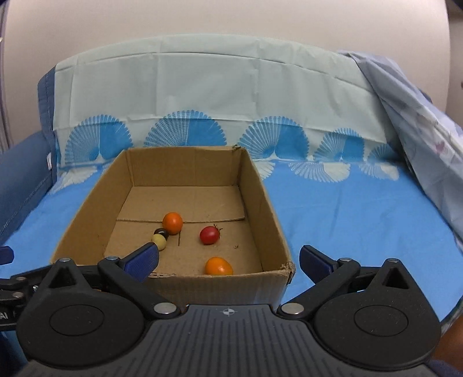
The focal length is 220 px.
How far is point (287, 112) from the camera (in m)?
0.681
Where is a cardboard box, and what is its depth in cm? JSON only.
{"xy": [211, 185], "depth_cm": 52.6}
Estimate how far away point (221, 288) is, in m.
0.206
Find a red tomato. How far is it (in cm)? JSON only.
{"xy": [209, 235], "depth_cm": 36.3}
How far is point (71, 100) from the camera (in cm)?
53.2
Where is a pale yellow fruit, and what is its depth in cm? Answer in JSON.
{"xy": [159, 237], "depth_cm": 35.4}
